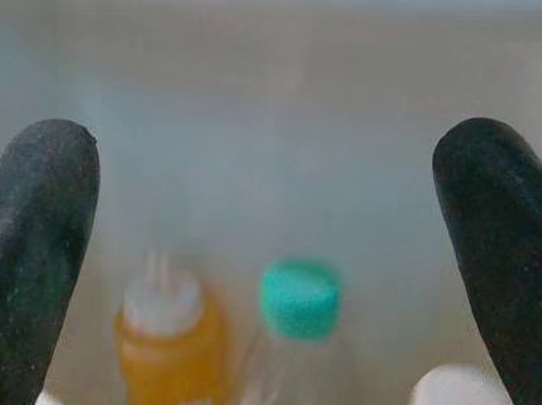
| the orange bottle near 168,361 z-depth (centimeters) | 23.6 |
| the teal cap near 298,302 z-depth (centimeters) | 17.1 |
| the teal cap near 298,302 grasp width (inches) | 1.0 |
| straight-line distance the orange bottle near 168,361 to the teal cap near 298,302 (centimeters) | 9.3 |
